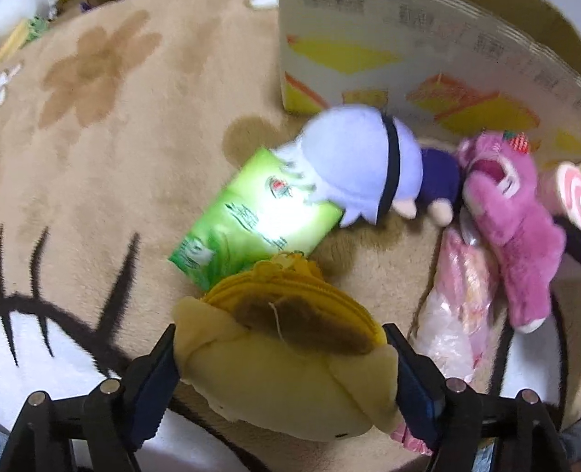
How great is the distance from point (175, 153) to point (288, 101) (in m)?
0.081

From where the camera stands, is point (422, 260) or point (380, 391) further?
point (422, 260)

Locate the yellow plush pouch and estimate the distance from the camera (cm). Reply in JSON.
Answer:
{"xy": [287, 357], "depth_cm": 8.5}

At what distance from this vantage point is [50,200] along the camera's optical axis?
0.159 m

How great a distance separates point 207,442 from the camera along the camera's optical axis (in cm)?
13.6

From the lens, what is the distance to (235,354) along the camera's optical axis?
84 mm

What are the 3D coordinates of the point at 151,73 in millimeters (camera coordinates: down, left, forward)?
(-135, 112, 184)

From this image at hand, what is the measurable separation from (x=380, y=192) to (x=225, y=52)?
0.566 ft

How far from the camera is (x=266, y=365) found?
0.272 ft

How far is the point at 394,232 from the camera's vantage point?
166 millimetres

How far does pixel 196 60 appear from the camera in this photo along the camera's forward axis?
0.188m

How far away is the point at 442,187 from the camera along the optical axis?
0.435ft

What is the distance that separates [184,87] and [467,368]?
0.266m

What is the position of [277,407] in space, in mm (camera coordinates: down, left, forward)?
(56, 4, 80)

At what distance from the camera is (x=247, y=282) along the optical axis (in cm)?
9.5

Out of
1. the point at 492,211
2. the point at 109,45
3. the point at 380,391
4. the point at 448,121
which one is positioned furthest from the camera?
the point at 109,45

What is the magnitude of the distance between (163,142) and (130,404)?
6.43 inches

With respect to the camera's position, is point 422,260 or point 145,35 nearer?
point 422,260
